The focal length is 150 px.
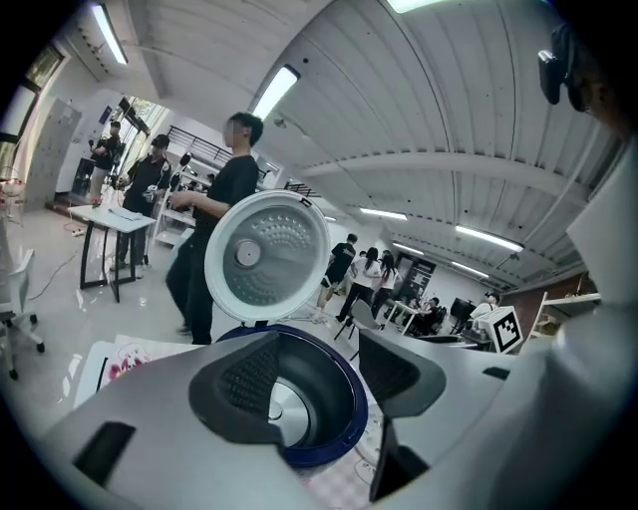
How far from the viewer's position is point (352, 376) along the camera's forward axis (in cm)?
25.5

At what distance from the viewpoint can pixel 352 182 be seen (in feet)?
10.636

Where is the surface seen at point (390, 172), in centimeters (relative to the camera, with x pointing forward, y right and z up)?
(230.7, 128.1, 151.5)

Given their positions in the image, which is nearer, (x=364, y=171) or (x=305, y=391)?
(x=305, y=391)

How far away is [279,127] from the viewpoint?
67.37 inches

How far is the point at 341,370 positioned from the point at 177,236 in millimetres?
3469

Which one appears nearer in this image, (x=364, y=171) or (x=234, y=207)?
(x=234, y=207)

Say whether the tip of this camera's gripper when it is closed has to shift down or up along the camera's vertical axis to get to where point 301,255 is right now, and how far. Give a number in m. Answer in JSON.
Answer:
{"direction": "up", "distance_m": 0.061}

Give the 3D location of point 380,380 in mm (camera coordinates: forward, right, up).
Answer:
(68, 35, -68)

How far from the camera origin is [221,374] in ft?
0.136

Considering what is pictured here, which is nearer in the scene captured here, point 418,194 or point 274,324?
point 274,324

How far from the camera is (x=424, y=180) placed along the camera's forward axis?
2042 millimetres

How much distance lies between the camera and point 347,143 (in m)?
2.108

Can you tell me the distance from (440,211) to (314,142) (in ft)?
9.140

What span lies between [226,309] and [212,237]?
0.417 ft

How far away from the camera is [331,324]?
2613 mm

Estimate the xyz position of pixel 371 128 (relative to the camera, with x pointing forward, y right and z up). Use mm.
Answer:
(1599, 722, 1741)

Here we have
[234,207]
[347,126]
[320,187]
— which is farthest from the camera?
[320,187]

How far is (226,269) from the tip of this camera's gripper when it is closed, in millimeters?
202

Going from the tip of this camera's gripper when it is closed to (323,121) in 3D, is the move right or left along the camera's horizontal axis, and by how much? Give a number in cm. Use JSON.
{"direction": "right", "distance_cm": 8.2}

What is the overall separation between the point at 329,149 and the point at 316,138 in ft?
1.054

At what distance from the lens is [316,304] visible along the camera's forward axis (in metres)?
3.228

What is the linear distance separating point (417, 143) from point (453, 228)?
2.367 meters

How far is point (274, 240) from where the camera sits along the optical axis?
0.280 m

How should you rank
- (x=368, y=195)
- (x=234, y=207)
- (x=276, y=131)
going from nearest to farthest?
(x=234, y=207), (x=276, y=131), (x=368, y=195)

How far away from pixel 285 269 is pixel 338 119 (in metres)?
2.380

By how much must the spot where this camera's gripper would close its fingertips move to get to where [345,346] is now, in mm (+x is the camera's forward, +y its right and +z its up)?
(1993, 419, -1282)
